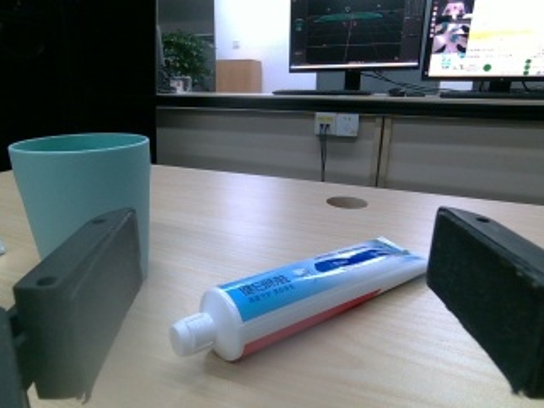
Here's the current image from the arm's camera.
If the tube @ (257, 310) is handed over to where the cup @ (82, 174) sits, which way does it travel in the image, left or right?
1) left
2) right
1) left

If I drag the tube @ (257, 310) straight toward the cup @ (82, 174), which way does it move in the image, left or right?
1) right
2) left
2) left

